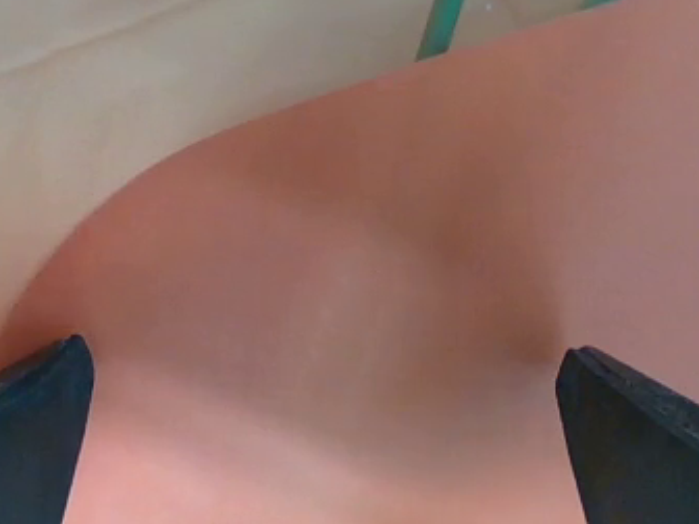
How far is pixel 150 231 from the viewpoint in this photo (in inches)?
6.47

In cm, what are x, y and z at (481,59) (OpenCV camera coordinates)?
(2.5, -3.9, 15.7)

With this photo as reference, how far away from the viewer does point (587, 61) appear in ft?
0.520

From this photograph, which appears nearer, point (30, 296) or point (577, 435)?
point (577, 435)

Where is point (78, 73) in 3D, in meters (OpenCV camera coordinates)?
(-0.053, -0.037, 0.158)

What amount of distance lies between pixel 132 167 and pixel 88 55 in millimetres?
23

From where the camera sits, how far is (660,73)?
0.525 ft

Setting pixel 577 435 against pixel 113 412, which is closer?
pixel 577 435

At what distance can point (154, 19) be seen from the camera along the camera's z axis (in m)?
0.156

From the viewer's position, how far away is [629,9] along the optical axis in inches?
6.16

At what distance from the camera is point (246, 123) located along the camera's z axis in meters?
0.159

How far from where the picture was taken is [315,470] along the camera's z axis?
18.2 centimetres

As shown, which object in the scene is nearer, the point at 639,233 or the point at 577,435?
the point at 577,435

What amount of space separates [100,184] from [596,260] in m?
0.102

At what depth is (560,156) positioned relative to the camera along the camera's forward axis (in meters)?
0.163

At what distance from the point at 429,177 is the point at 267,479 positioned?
0.250ft

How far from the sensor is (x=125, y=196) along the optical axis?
16.3 centimetres

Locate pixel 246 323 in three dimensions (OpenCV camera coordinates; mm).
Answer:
(-21, 13, 170)

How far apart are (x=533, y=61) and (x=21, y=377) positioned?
10.8cm

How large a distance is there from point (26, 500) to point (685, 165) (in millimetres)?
135

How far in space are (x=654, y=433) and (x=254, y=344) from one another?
88 mm
